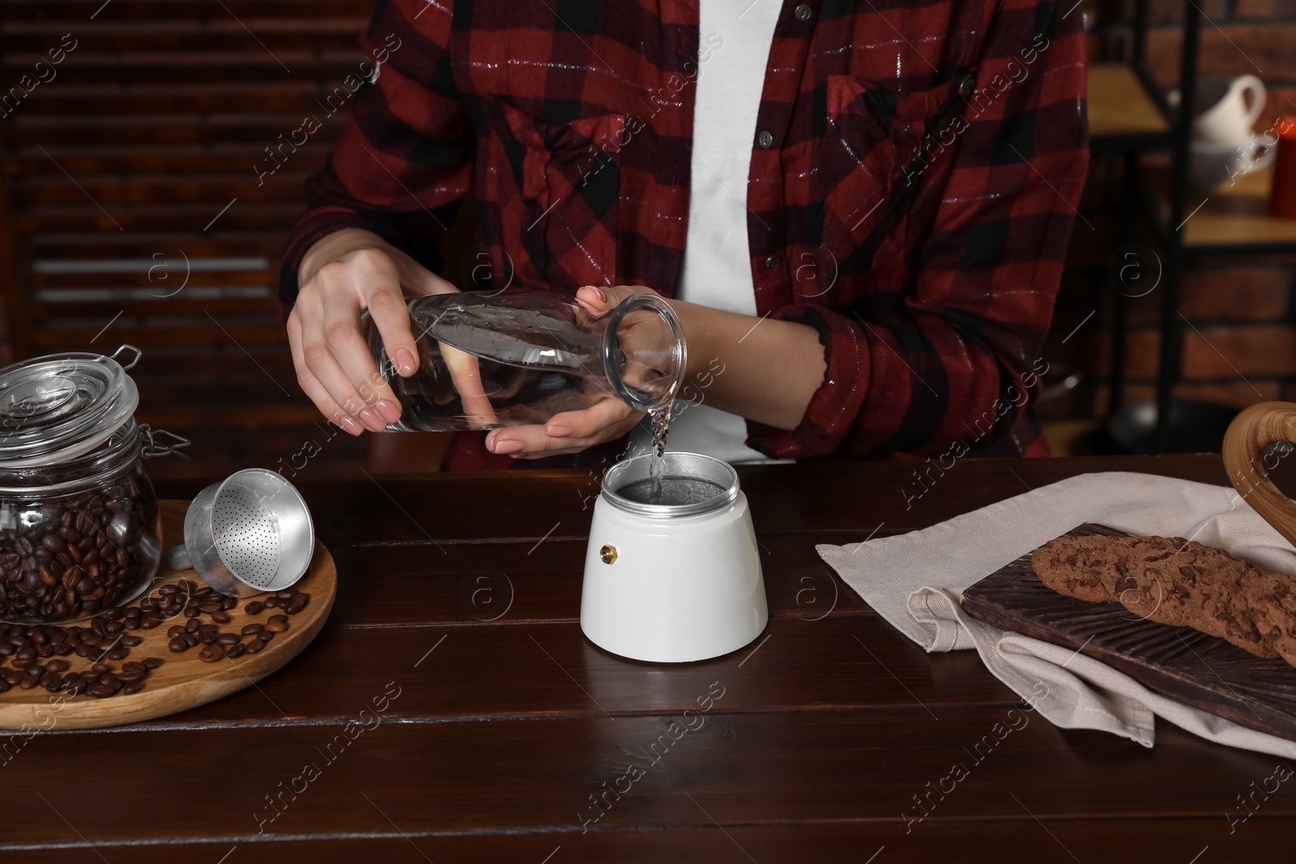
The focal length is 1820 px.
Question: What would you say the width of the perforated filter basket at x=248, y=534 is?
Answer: roughly 6.4 cm

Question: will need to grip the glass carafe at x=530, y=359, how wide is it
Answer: roughly 6.9 cm

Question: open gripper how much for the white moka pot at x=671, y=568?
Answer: roughly 8.7 cm

